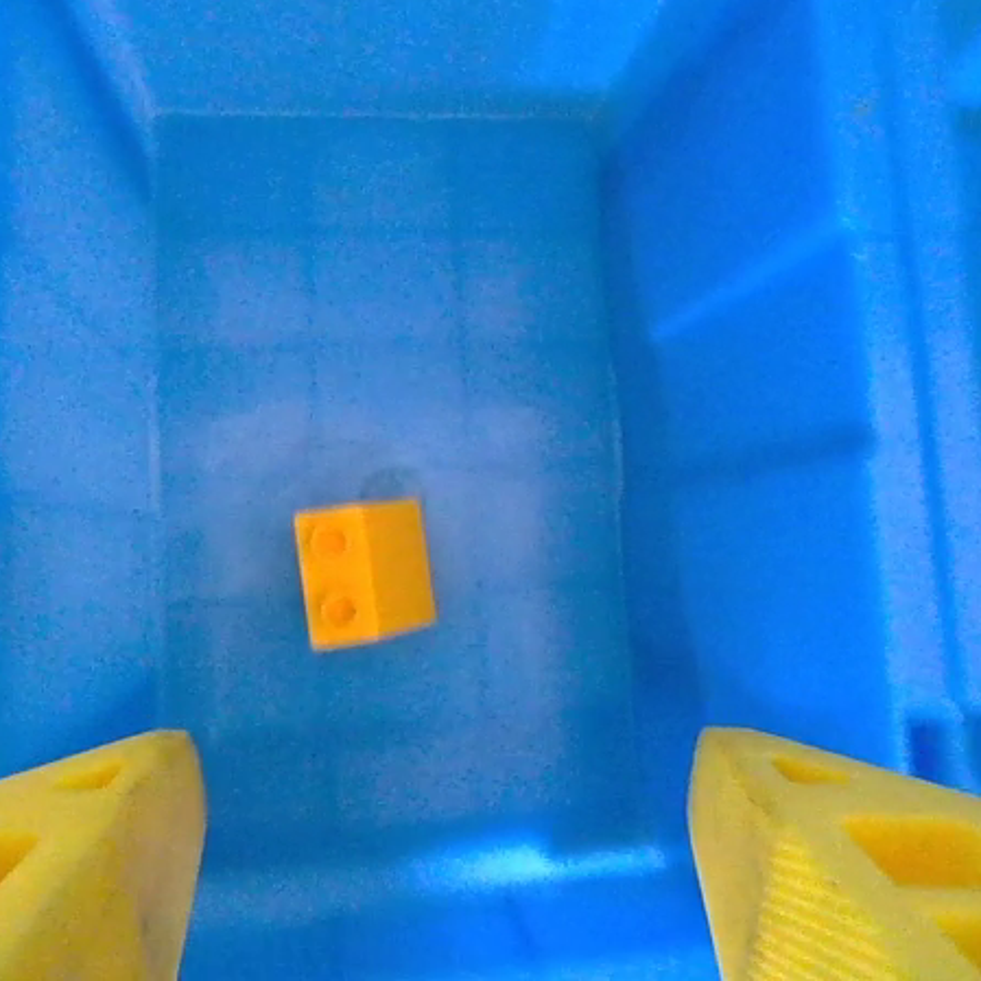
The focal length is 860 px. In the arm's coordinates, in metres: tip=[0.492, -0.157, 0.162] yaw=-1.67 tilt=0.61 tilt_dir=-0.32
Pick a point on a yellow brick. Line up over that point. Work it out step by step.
Yellow brick: at (365, 564)
Spot straight below the gripper: (366, 663)
Gap right in the picture ≈ -0.003 m
Gap up in the picture ≈ 0.026 m
Picture right, in the arm's axes = (cos(yaw), sin(yaw)) = (cos(-1.67), sin(-1.67)) = (-0.099, -0.995)
Picture up, in the arm's axes = (-sin(yaw), cos(yaw)) = (0.995, -0.099)
Move = gap right × picture right + gap up × picture up = -0.003 × (-0.099, -0.995) + 0.026 × (0.995, -0.099) = (0.026, 0.000) m
Target = tip + move = (0.492, -0.157) + (0.026, 0.000) = (0.518, -0.157) m
Distance to move = √(0.026² + 0.000²) = 0.026 m
Already lined up (within 0.02 m)? 0.026 ≥ 0.02, so no
